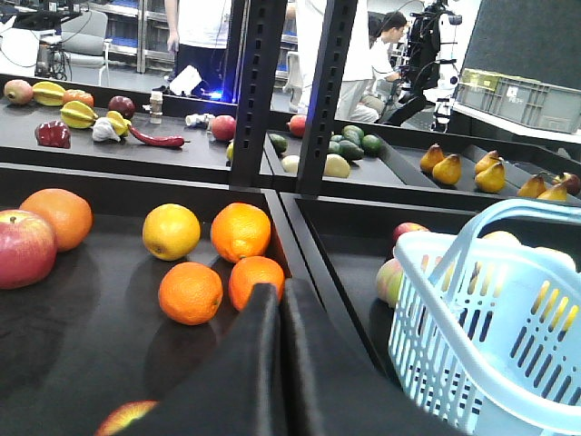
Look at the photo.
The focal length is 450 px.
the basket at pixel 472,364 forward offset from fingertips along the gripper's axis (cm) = 15.5
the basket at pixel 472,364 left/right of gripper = right
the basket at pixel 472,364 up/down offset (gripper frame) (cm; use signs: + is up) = -16.0
